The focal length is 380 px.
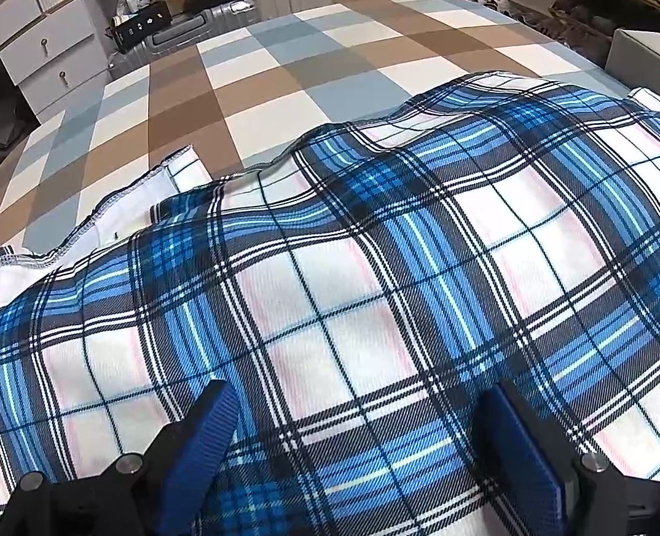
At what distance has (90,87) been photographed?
1.00 m

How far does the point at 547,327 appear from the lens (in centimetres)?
11.0

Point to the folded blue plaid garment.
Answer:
(361,300)

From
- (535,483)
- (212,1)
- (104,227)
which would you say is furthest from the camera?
(212,1)

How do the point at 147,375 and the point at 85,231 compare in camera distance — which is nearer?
the point at 147,375

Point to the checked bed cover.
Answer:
[263,72]

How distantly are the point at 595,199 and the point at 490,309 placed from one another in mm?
66

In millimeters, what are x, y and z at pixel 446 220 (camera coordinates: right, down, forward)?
(41, -17, 130)

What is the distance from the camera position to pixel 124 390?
117mm

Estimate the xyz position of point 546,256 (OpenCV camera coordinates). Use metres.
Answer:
(0.076, -0.005, 0.119)

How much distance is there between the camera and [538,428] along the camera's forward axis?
7.8 cm

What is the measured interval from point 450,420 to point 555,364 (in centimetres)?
4.0

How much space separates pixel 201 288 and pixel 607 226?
0.15 meters

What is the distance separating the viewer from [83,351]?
0.398 ft

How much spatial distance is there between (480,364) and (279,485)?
0.07 metres

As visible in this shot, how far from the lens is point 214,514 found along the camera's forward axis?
0.10 m

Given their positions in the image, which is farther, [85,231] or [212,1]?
[212,1]

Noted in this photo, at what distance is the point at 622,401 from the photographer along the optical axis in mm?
92

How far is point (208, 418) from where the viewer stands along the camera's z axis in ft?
0.30
